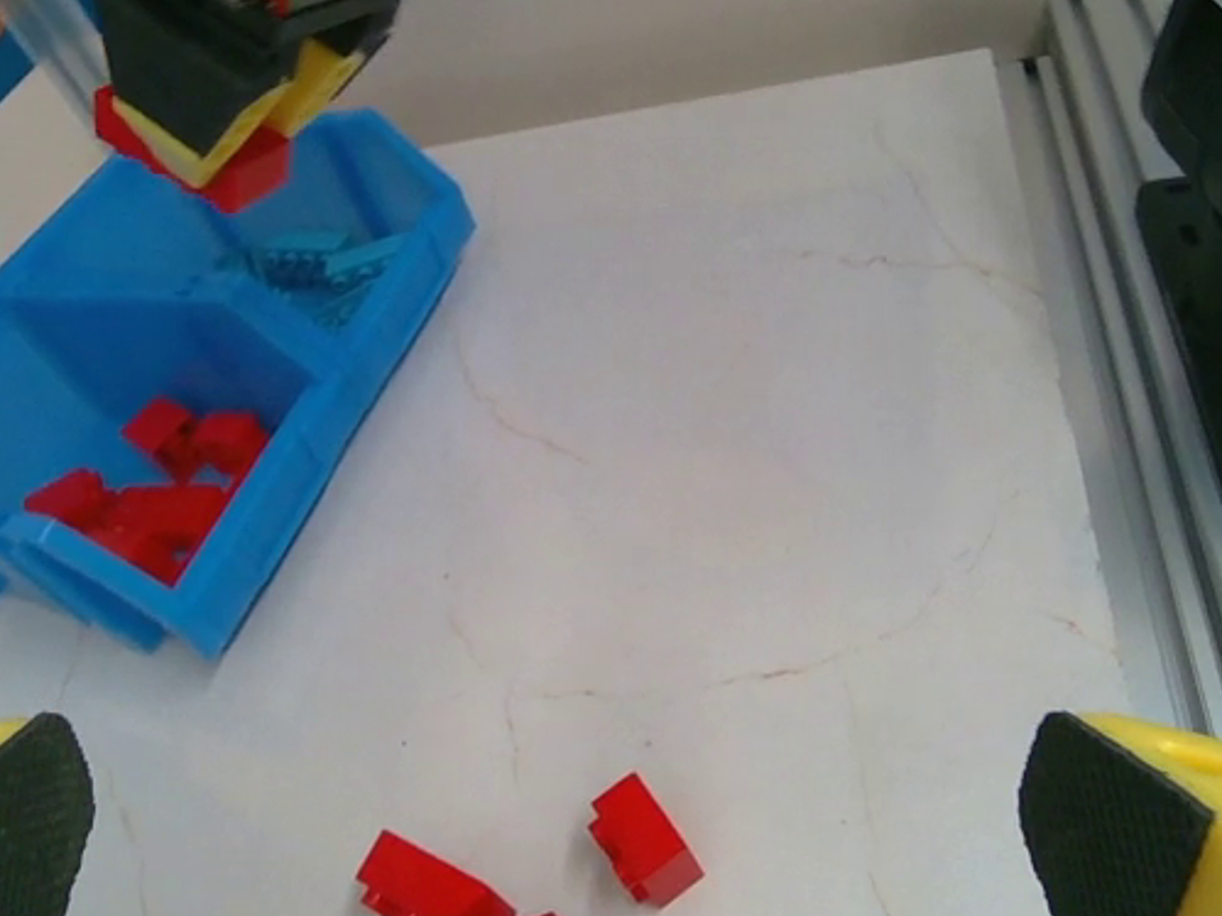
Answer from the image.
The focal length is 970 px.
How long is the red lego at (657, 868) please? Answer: 1.5in
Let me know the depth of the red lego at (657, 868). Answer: 12.1in
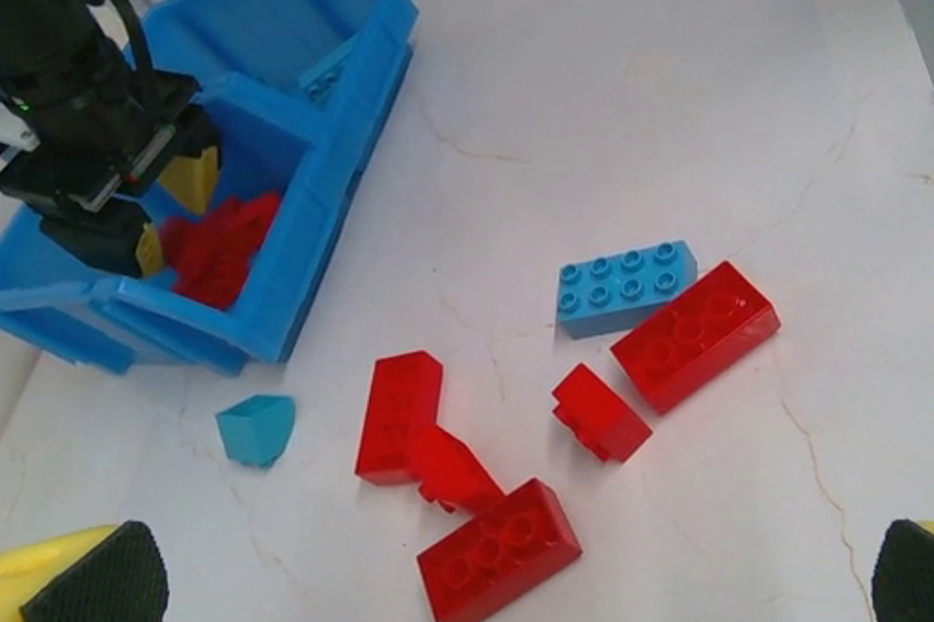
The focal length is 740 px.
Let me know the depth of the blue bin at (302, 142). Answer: 18.6in
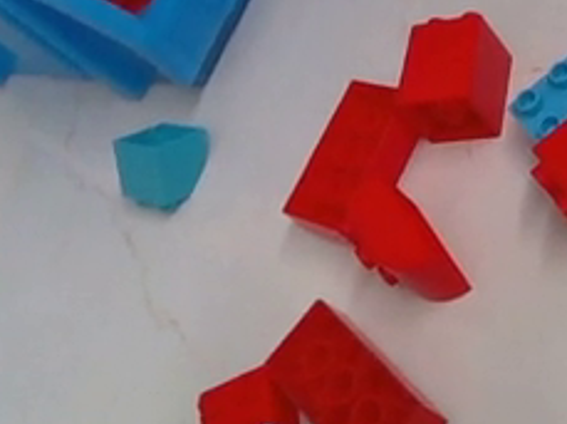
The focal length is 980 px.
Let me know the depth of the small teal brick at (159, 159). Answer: 17.5in
